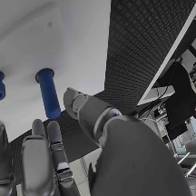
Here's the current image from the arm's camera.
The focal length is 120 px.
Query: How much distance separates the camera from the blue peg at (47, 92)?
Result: Around 0.122 meters.
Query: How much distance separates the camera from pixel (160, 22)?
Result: Around 0.170 meters.
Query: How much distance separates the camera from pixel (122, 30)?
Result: Around 0.159 meters.
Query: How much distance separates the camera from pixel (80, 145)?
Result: Around 0.624 meters.
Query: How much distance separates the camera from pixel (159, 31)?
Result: Around 0.187 meters.
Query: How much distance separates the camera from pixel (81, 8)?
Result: Around 0.109 meters.
